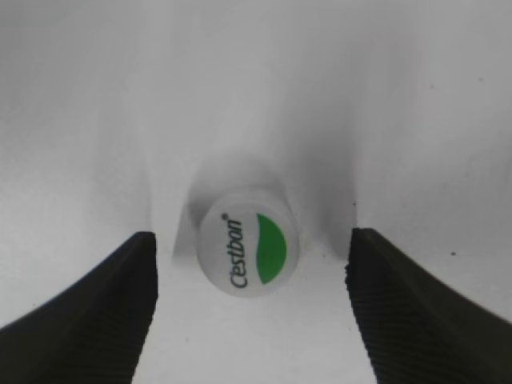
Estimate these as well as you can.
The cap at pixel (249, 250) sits 0.013m from the gripper's fingertips.
